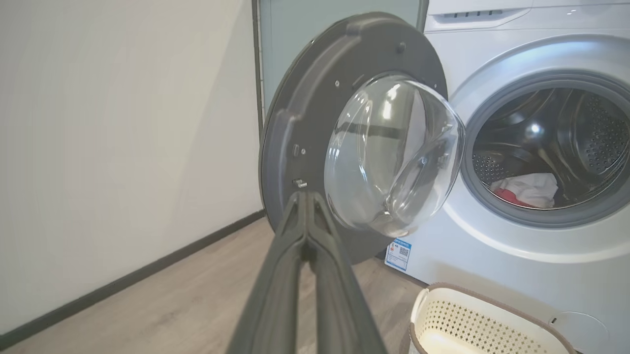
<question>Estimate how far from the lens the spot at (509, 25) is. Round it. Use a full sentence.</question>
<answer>Along the camera's viewing axis, the spot at (509, 25) is 45 centimetres out.</answer>
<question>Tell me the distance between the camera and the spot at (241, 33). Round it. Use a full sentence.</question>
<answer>The distance from the camera to the spot at (241, 33) is 83 centimetres.</answer>
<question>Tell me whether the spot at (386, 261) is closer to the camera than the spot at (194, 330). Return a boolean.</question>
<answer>False</answer>
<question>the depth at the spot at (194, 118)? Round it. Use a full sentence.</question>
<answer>The spot at (194, 118) has a depth from the camera of 80 centimetres.</answer>
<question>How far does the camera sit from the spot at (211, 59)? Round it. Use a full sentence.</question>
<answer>The spot at (211, 59) sits 79 centimetres from the camera.</answer>
